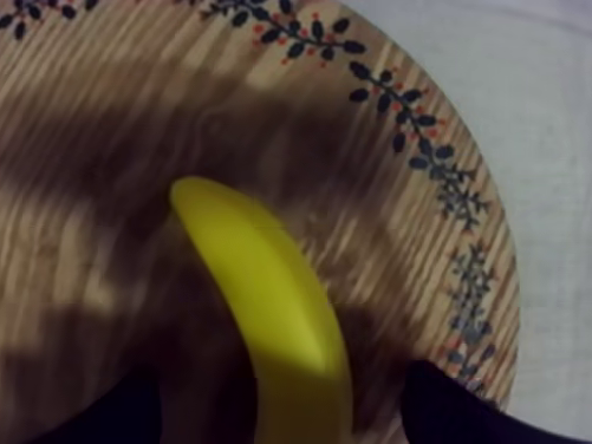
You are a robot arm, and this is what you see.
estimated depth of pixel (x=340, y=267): 206 millimetres.
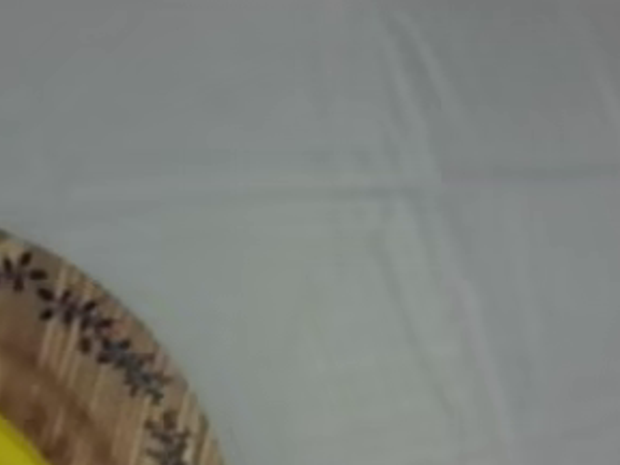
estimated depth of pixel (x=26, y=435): 411 millimetres.
